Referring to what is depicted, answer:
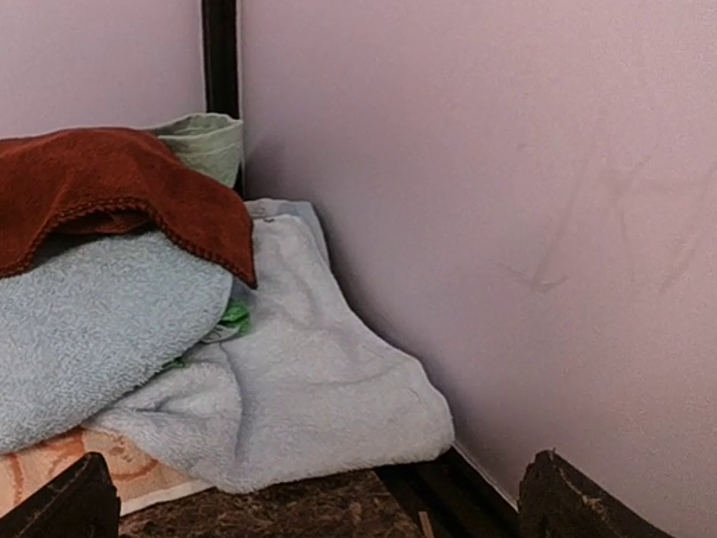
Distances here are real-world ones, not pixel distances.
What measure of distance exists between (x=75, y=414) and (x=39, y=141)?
146 mm

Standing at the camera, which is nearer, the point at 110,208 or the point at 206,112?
the point at 110,208

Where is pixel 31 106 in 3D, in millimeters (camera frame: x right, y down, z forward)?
(-324, -160, 377)

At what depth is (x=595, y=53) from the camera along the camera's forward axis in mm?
161

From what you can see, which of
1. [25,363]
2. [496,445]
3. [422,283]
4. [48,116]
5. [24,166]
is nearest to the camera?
[25,363]

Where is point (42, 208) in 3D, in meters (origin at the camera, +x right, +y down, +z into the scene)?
(-0.145, -0.027, 0.184)

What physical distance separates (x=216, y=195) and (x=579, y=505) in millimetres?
227

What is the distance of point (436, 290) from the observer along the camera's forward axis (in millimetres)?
291

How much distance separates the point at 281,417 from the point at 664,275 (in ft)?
0.642

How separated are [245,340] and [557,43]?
0.218m

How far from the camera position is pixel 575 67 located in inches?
6.74

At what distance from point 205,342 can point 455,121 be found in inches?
6.96

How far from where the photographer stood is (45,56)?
361mm

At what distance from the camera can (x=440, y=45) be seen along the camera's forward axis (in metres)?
0.231

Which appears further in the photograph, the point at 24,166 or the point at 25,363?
the point at 24,166

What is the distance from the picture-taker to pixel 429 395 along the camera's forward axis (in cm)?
28.8

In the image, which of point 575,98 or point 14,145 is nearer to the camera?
point 575,98

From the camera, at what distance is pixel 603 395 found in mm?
201

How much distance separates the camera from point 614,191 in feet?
0.572

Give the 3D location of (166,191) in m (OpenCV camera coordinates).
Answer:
(-0.094, -0.038, 0.218)

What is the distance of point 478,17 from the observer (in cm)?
20.4

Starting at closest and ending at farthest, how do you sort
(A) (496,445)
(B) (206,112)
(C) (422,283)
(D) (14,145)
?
(D) (14,145) → (A) (496,445) → (C) (422,283) → (B) (206,112)

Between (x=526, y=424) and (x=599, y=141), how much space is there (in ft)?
0.511
